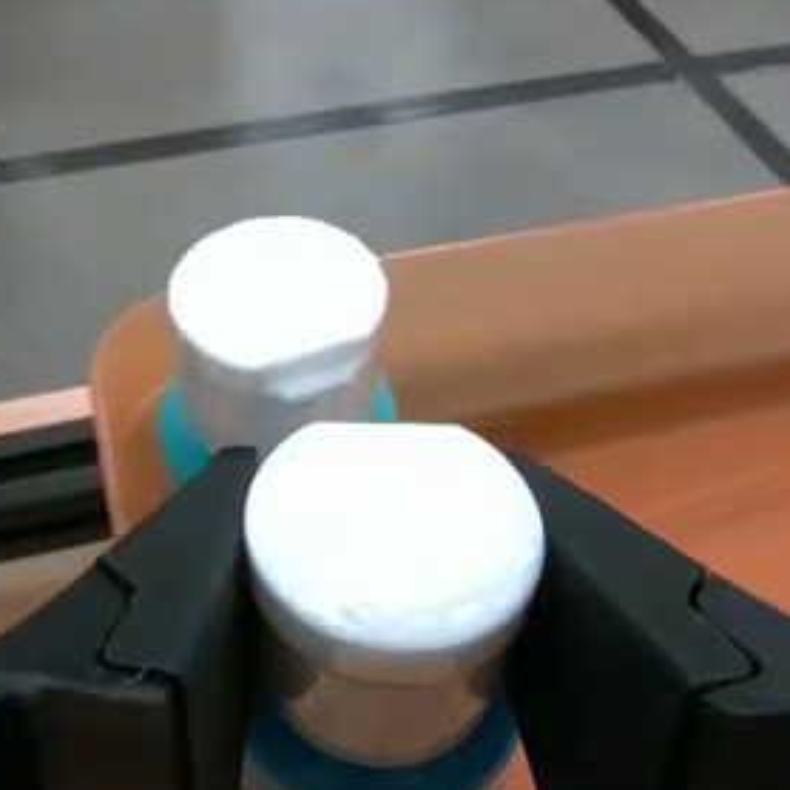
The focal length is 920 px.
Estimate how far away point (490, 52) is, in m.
1.954
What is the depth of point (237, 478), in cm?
9.8
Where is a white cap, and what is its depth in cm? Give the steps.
Position in the image: (274, 288)
Endpoints: (169, 308), (385, 308)
Size in pixels = 385 - 169 = 216 px
Actual size ~ 2.6 cm
Distance = focal length * actual size / size in pixels = 920 * 2.6 / 216 = 11.1 cm
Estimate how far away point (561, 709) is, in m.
0.081
